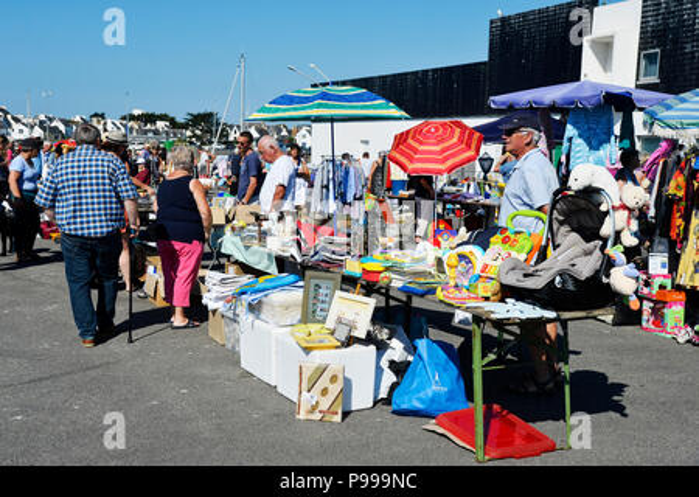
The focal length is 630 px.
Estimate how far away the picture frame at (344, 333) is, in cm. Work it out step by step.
Endpoints: (343, 317), (342, 346)
Actual size ≈ 21.2 cm
Apparent size = √((343 - 342)² + (346 - 317)²) = 29 px
Distance = focal length × actual size / apparent size = 630 × 21.2 / 29 = 460.6 cm
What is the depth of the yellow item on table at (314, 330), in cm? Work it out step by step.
Endpoints: (291, 330), (330, 329)
Actual size ≈ 29.8 cm
Apparent size = √((330 - 291)² + (330 - 329)²) = 39 px
Distance = focal length × actual size / apparent size = 630 × 29.8 / 39 = 481.4 cm
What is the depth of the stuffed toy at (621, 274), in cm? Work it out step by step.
Endpoints: (622, 246), (628, 306)
Actual size ≈ 35.3 cm
Apparent size = √((628 - 622)² + (306 - 246)²) = 60 px
Distance = focal length × actual size / apparent size = 630 × 35.3 / 60 = 370.6 cm
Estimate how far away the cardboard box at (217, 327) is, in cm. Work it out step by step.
Endpoints: (216, 309), (218, 344)
Actual size ≈ 33.8 cm
Apparent size = √((218 - 216)² + (344 - 309)²) = 35 px
Distance = focal length × actual size / apparent size = 630 × 33.8 / 35 = 608.4 cm
